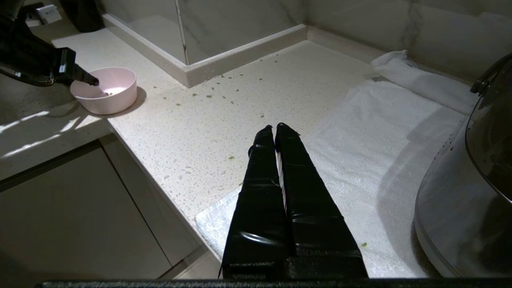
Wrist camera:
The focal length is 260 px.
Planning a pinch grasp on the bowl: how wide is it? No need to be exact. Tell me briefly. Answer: Maybe 12 centimetres.
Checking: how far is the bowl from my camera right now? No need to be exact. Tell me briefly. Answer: Roughly 47 centimetres.
